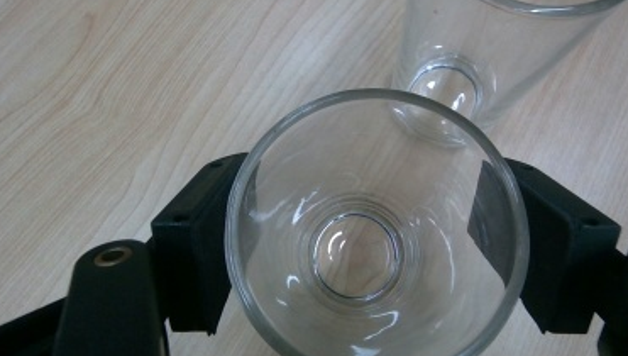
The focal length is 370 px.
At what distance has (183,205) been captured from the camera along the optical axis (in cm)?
7.9

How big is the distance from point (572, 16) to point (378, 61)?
129 mm

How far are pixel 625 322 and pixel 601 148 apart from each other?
161 mm

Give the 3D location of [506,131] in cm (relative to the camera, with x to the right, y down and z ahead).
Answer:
(10.4, -2.5, 19.2)

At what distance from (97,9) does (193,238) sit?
0.23 m

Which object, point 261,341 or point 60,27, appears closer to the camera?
point 261,341

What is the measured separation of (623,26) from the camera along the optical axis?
0.663 ft

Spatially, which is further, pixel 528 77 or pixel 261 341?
pixel 261 341

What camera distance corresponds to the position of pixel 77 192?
204 millimetres

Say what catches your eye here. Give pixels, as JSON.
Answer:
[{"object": "clear drinking glass", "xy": [376, 238]}]

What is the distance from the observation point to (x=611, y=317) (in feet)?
0.22

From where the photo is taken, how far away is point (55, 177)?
207 millimetres

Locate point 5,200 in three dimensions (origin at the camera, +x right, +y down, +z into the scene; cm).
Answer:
(-16.6, 1.2, 20.6)

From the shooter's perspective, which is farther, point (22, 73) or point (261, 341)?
point (22, 73)

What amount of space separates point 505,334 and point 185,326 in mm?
151

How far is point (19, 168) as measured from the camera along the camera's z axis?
0.21m

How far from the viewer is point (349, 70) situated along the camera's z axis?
210 mm

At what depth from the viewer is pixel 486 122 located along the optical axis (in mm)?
184
